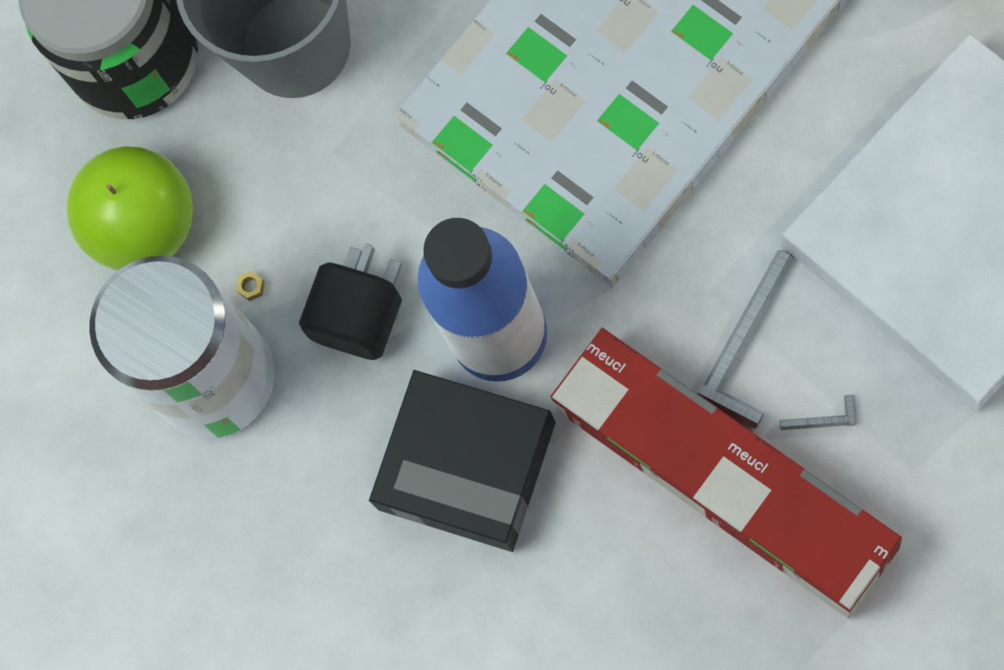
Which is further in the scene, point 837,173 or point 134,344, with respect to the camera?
point 837,173

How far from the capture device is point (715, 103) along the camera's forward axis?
127.4 cm

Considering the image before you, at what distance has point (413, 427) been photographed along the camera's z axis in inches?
48.73

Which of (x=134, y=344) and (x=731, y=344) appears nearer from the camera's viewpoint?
(x=134, y=344)

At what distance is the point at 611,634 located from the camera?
1.232 metres

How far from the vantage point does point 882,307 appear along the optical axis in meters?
1.230

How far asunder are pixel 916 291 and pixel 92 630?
451 millimetres

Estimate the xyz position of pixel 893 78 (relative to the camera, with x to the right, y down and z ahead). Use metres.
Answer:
(0.203, -0.133, 1.283)

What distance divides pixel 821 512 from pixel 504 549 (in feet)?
0.534

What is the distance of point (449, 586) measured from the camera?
49.10 inches

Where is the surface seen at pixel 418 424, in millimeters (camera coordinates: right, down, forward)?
(-42, 45, 1238)

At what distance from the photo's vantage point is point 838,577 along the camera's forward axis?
3.894 ft

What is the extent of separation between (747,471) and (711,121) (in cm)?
18.9

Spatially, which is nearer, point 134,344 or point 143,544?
point 134,344

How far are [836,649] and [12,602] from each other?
0.421 metres

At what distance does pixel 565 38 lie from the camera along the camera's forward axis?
50.87 inches

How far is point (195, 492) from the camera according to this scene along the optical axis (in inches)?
50.19
